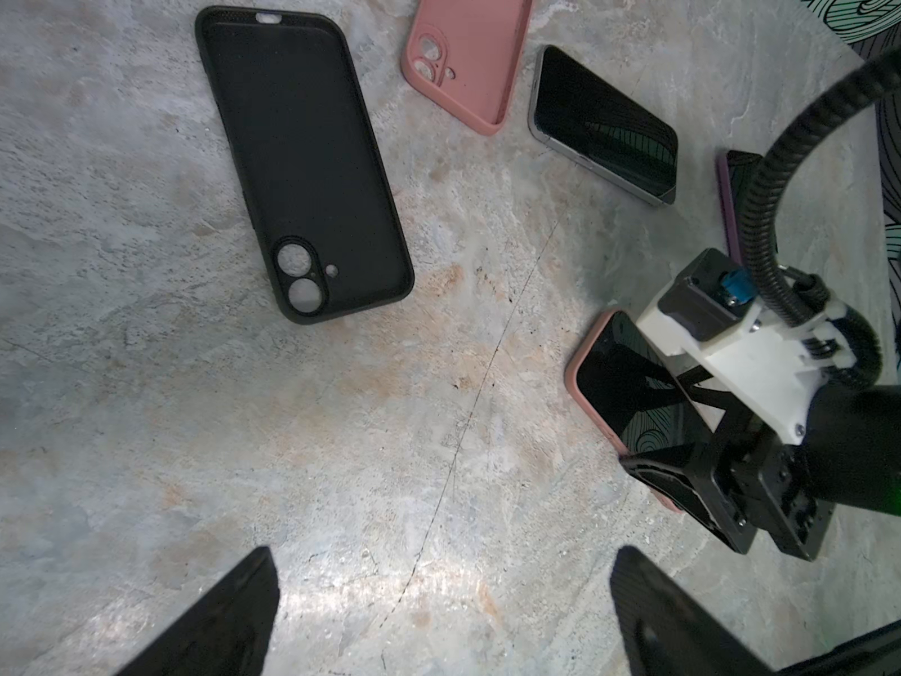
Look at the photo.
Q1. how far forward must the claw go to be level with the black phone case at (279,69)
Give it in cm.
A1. 17.7

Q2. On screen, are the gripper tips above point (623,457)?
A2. No

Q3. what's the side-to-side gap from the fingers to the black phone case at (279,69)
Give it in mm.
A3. left by 82

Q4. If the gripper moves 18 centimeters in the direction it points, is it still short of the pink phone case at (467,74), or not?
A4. Yes

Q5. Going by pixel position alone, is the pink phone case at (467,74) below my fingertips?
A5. No

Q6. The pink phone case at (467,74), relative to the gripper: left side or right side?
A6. right

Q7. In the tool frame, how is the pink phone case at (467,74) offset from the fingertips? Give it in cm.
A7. right by 2.0; up by 12.7; forward by 23.6

